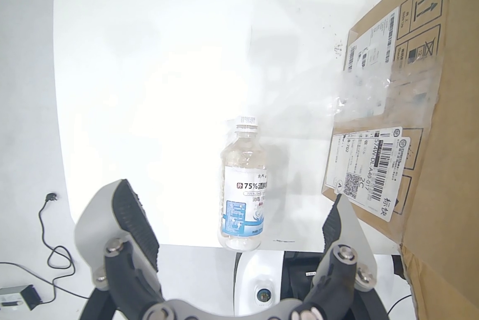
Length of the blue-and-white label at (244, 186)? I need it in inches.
3.5
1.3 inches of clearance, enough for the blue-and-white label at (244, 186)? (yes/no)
no
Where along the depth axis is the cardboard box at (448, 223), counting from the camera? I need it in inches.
4.7
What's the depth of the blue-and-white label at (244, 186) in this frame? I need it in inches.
9.8
